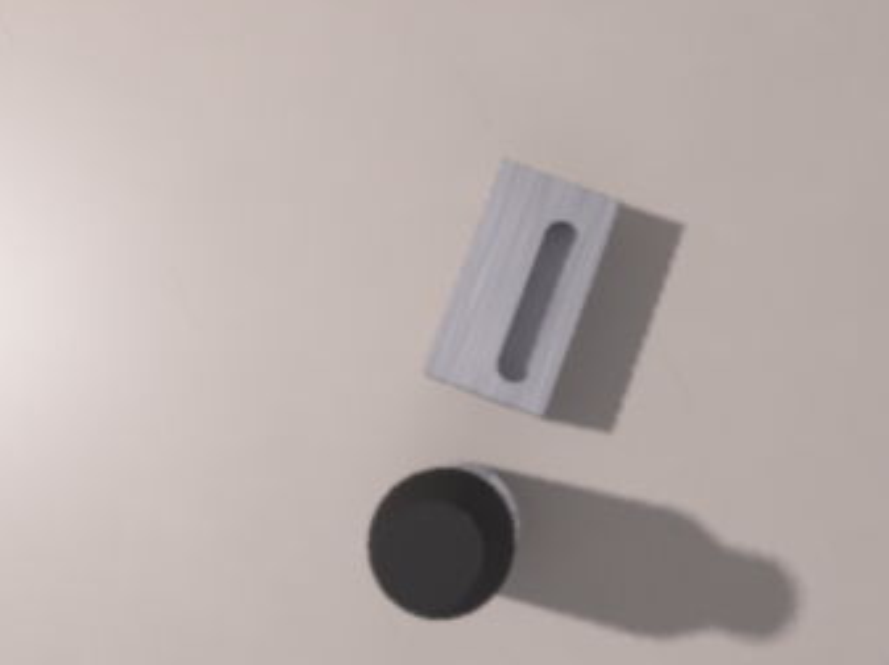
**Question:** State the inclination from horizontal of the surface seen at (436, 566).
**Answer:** Roughly 0°

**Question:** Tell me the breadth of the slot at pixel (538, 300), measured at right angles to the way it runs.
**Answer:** Roughly 1.4 cm

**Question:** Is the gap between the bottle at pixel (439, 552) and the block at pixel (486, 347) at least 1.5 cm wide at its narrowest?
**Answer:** Yes

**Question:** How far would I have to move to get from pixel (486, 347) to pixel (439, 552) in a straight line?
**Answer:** Roughly 12.5 cm

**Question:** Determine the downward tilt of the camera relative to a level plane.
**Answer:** Roughly 83°

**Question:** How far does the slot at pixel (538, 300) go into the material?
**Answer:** Roughly 1.4 cm

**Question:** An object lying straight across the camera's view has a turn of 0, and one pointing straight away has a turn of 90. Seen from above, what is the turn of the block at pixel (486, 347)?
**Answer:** Roughly 69°

